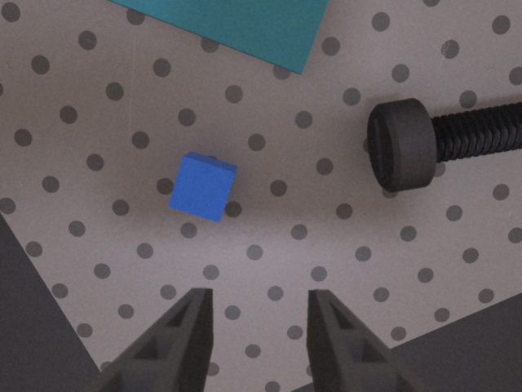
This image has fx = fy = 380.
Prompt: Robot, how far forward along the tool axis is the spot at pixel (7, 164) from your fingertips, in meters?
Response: 0.080 m

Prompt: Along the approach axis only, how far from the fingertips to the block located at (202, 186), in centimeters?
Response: 5.9 cm

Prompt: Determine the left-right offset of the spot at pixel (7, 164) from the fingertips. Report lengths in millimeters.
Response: 120 mm left

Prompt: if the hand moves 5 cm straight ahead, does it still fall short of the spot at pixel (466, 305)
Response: yes

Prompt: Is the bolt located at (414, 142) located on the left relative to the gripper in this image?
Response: no

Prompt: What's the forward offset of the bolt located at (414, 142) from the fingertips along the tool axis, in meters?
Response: 0.046 m

